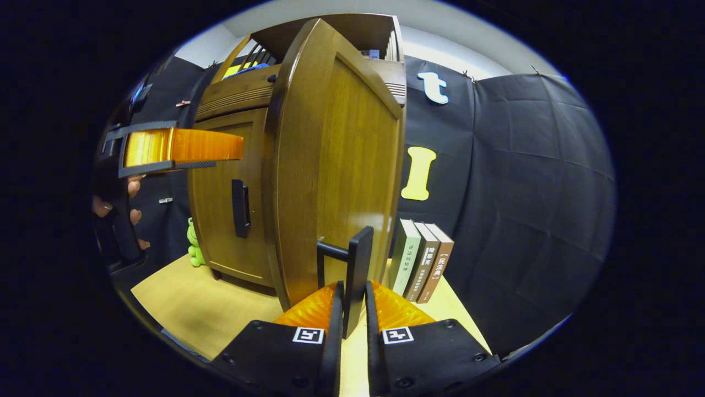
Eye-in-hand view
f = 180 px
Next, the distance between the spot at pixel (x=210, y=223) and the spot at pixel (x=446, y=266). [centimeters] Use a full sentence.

As the crow flies, the spot at pixel (x=210, y=223) to the spot at pixel (x=446, y=266) is 132 centimeters.

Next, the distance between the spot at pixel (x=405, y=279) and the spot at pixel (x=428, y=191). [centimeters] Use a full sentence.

As the crow flies, the spot at pixel (x=405, y=279) to the spot at pixel (x=428, y=191) is 62 centimeters.

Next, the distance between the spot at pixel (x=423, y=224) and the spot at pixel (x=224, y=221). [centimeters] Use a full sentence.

As the crow flies, the spot at pixel (x=423, y=224) to the spot at pixel (x=224, y=221) is 62 centimeters.

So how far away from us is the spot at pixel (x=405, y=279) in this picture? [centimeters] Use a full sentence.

The camera is separated from the spot at pixel (x=405, y=279) by 51 centimeters.

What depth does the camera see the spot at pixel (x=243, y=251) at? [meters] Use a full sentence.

The range from the camera to the spot at pixel (x=243, y=251) is 0.39 meters.

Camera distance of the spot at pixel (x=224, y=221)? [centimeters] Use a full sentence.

The distance from the camera to the spot at pixel (x=224, y=221) is 36 centimeters.

